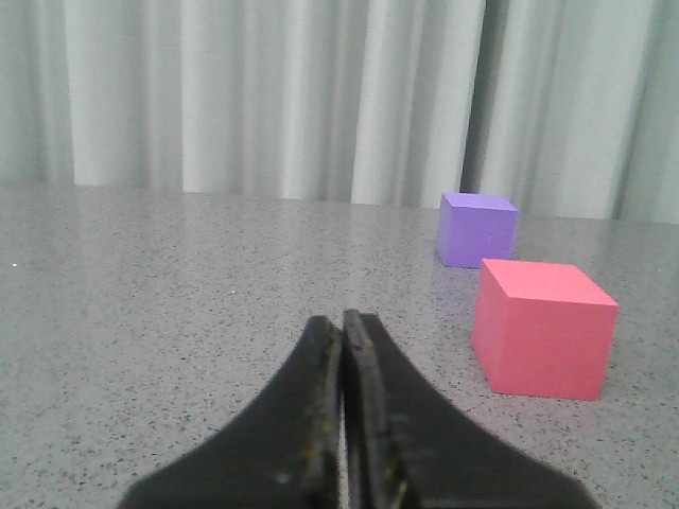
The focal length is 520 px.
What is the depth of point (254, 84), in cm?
69.9
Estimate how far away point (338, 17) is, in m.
0.676
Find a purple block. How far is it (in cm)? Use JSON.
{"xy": [475, 228], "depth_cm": 47.8}
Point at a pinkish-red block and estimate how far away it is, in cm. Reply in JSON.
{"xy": [542, 327], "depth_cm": 28.5}
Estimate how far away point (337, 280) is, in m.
0.439
